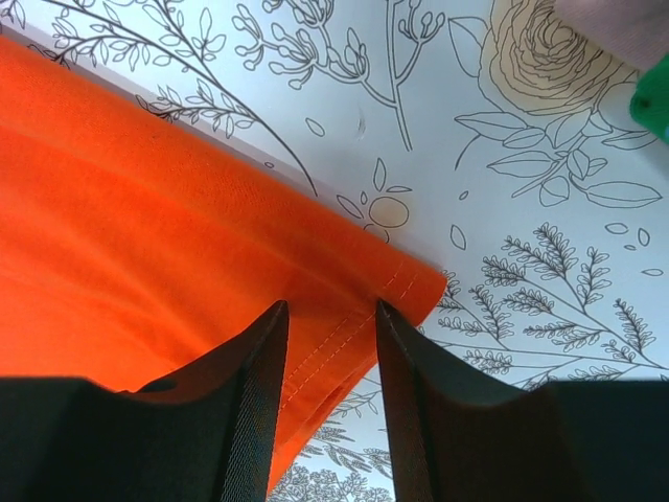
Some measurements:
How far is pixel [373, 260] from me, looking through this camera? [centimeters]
I'd estimate 13.9 centimeters.
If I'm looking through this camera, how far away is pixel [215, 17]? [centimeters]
Maybe 11.1 centimeters.
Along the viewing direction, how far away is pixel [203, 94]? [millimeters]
It's about 123 millimeters away.
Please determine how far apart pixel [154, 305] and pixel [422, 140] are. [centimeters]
It comes to 11.8 centimeters.
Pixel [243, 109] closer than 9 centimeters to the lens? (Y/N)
N.
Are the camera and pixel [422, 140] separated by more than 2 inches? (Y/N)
Y.
